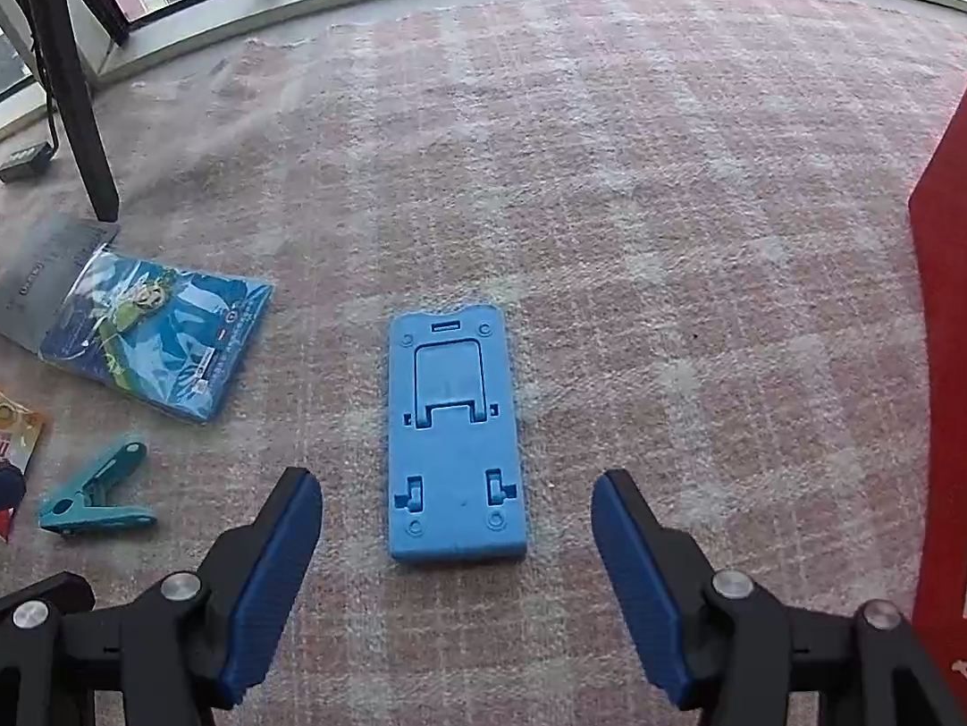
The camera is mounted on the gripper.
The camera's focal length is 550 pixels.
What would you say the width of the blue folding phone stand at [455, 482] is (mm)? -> Measured across, the blue folding phone stand at [455, 482] comes to 35 mm.
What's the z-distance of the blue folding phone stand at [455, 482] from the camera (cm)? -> The estimated depth of the blue folding phone stand at [455, 482] from the camera is 14.3 cm.
